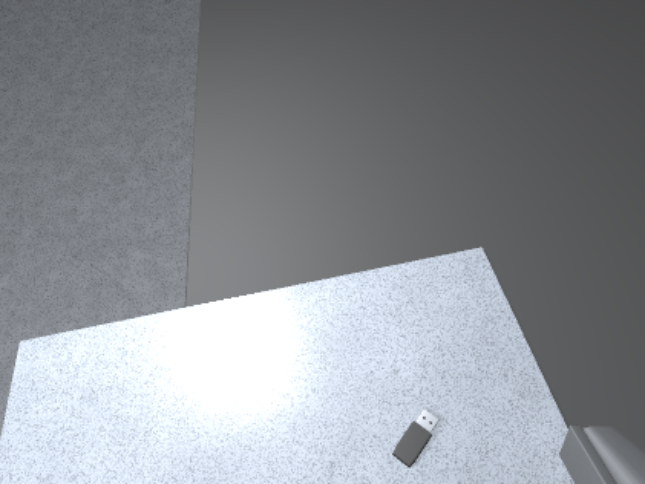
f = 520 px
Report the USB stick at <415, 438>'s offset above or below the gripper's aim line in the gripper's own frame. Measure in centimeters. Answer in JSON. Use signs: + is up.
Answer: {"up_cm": -23.0}
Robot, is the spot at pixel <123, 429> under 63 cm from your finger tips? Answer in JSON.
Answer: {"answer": true}
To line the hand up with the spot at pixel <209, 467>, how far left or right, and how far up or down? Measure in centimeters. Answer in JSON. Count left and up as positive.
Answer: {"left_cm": 4.9, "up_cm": -26.6}
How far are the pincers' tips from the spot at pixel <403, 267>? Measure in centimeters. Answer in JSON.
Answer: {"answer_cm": 38.3}
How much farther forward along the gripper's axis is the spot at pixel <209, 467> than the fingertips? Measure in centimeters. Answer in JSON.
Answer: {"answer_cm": 18.8}
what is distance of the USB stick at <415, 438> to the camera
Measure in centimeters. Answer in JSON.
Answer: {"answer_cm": 36.9}
